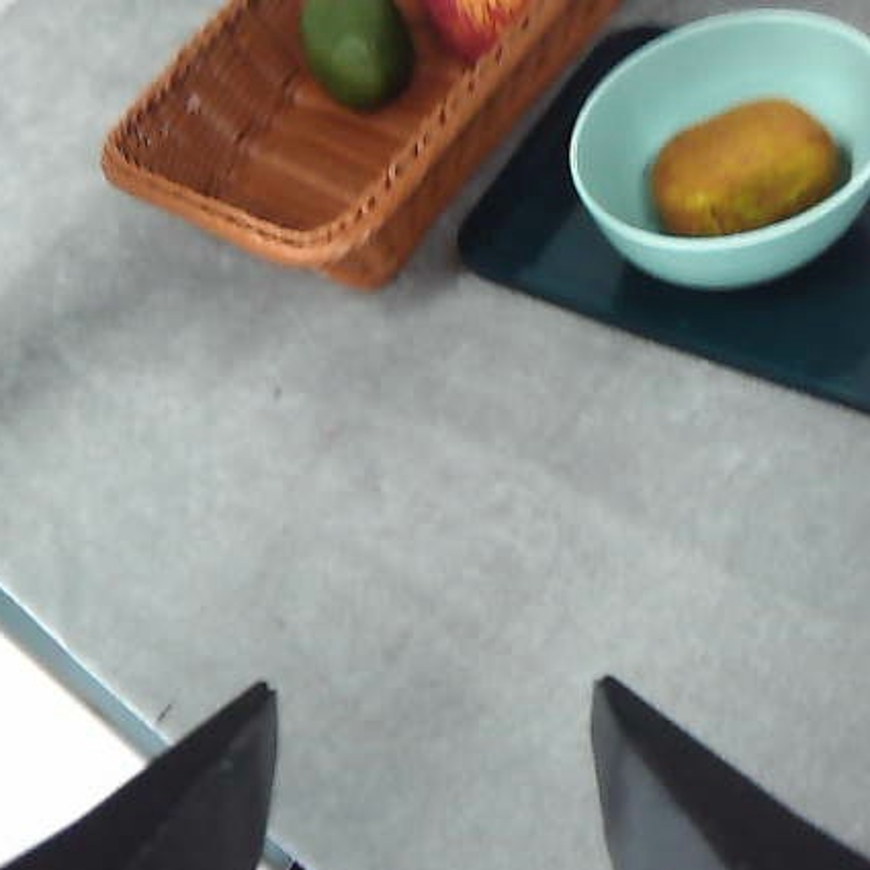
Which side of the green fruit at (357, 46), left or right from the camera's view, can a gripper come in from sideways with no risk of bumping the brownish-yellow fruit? left
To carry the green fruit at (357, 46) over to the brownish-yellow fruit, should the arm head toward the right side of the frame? yes
